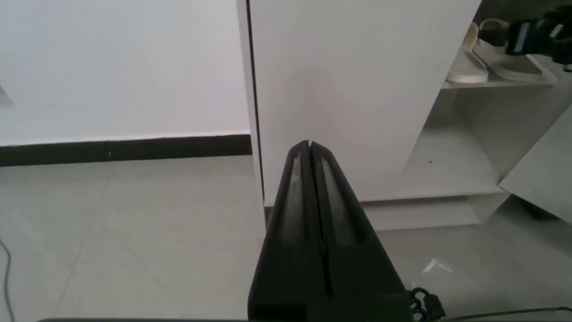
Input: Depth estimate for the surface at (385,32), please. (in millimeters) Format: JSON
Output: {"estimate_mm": 356}
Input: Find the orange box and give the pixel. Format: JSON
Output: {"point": null}
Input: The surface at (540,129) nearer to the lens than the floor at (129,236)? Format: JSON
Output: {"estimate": true}
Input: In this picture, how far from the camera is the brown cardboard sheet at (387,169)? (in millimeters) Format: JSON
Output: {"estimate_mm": null}
